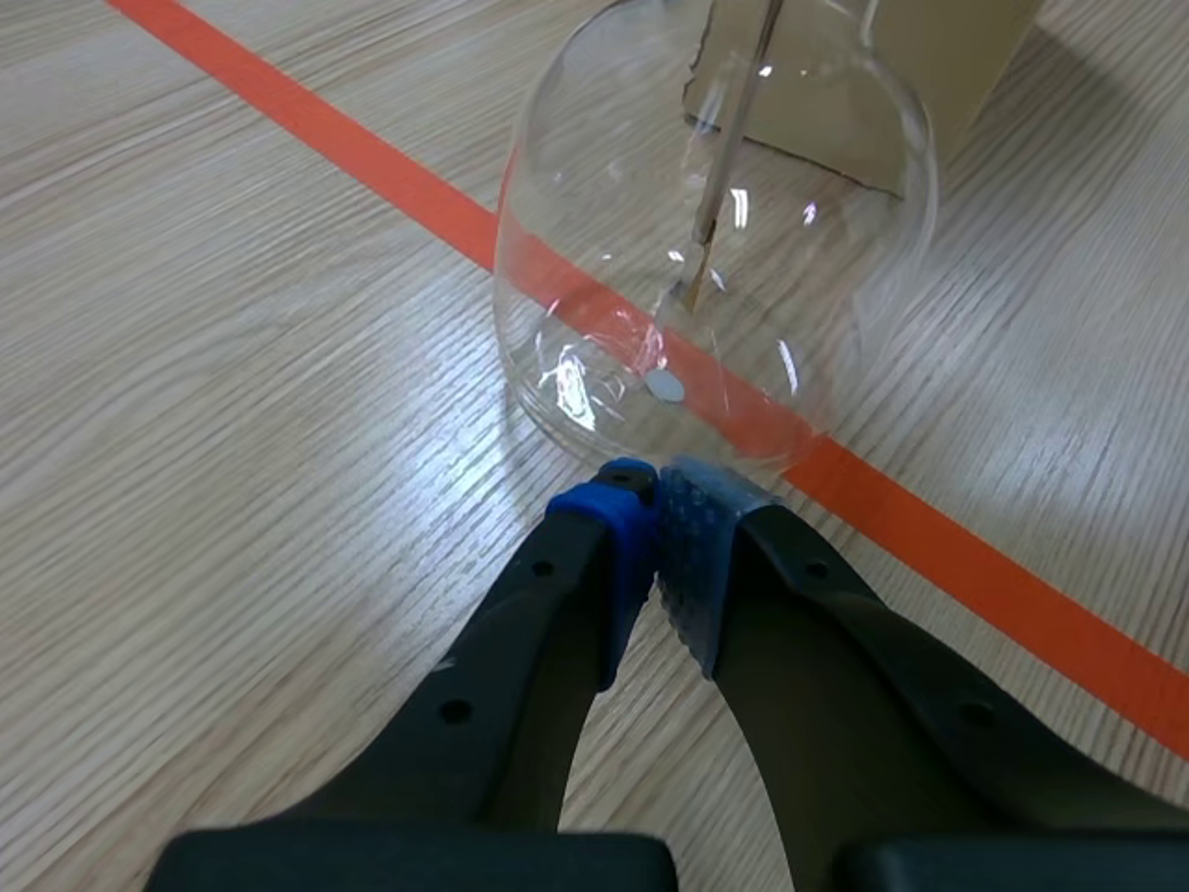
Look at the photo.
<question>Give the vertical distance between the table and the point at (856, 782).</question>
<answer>82 millimetres.</answer>
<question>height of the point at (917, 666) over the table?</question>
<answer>93 millimetres.</answer>
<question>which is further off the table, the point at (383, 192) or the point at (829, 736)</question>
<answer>The point at (829, 736).</answer>
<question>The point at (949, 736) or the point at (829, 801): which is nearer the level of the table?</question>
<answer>The point at (829, 801).</answer>
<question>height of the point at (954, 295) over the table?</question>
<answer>0 millimetres.</answer>
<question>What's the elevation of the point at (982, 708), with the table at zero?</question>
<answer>96 millimetres.</answer>
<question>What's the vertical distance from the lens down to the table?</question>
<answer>160 millimetres.</answer>
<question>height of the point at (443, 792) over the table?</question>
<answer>98 millimetres.</answer>
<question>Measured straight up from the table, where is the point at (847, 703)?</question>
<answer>85 millimetres.</answer>
